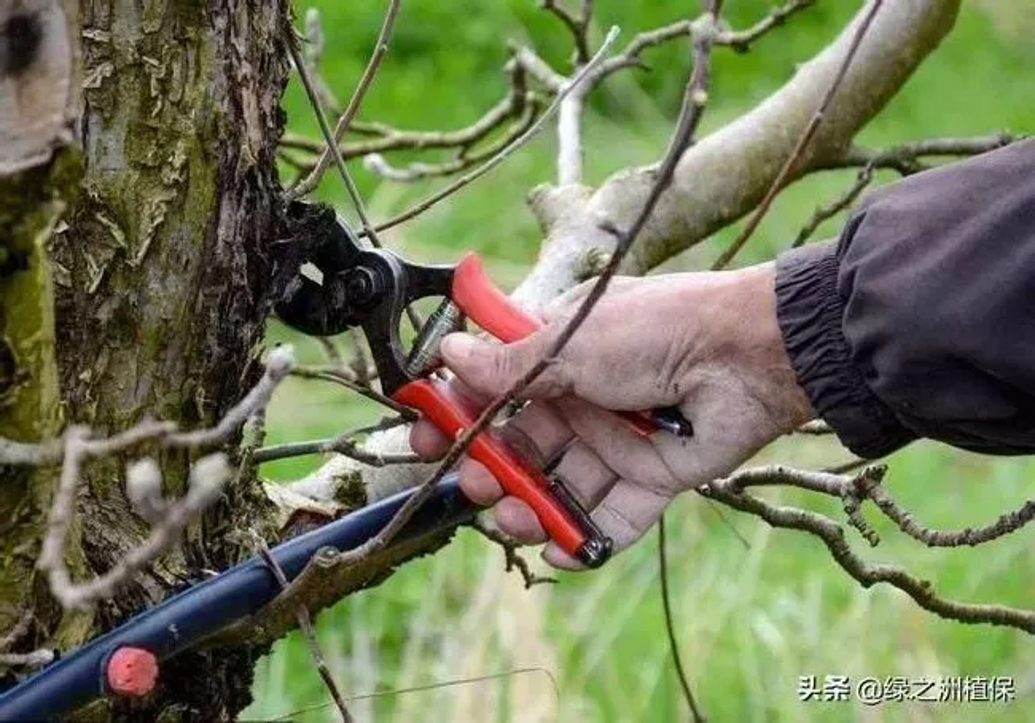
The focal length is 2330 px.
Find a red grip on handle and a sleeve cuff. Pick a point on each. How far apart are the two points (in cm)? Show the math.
Red grip on handle: at (508, 317), depth ≈ 114.1 cm
Sleeve cuff: at (830, 352), depth ≈ 109.3 cm
Difference in the image plane ≈ 15.2 cm
Depth difference = 114.1 - 109.3 = 4.8 cm
Total distance = sqrt(difference in the image plane^2 + depth difference^2) = sqrt(15.2^2 + 4.8^2) = 15.9 cm
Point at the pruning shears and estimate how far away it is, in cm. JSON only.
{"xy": [413, 371], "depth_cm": 114.7}
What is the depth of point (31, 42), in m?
0.847
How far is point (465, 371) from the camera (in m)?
1.126
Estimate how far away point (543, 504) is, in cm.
114.3
